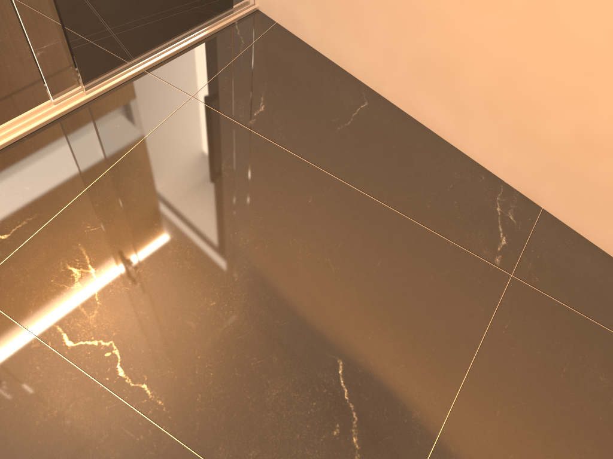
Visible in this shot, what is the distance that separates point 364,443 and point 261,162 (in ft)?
3.26

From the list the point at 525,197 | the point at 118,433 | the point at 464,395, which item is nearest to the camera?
the point at 118,433

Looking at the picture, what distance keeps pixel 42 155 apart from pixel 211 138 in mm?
576

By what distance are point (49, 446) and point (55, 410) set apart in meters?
0.09

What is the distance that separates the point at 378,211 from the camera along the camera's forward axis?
1842 millimetres

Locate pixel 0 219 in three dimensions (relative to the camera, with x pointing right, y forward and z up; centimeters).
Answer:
(-96, 167, 3)

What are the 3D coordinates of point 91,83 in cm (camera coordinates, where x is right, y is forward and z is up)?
(-79, 194, 53)

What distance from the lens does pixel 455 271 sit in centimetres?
175

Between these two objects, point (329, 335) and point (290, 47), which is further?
point (290, 47)

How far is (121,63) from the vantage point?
1.99m

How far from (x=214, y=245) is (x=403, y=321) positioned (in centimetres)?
64

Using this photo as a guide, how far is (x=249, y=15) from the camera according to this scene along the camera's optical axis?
2.34 m

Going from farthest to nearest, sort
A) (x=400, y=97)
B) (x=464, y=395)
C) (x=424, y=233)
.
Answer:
(x=400, y=97) → (x=424, y=233) → (x=464, y=395)

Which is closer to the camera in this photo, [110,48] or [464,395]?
[464,395]

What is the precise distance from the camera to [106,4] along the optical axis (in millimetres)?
1773

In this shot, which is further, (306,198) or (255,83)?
(255,83)

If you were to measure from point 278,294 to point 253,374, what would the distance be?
258mm

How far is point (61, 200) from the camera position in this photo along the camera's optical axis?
5.67 feet

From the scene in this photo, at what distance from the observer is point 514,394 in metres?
1.54

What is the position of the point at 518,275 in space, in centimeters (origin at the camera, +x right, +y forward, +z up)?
(70, 176, -15)

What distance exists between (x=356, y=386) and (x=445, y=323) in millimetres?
355

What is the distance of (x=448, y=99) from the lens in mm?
1938

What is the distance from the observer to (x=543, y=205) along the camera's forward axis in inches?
75.7
